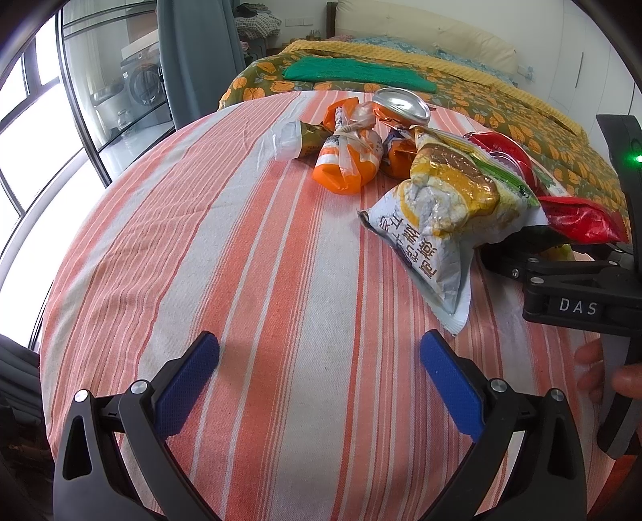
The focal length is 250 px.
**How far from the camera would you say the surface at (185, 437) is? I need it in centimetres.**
Close to 8.0 cm.

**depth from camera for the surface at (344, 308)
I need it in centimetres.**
It's roughly 12.2 cm from the lens.

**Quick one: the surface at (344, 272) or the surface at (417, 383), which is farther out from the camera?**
My answer is the surface at (344, 272).

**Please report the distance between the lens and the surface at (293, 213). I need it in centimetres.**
It's 16.2 cm away.

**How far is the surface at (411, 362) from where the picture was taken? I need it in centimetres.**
About 10.5 cm.

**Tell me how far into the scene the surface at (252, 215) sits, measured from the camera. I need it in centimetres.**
That's 16.1 cm.

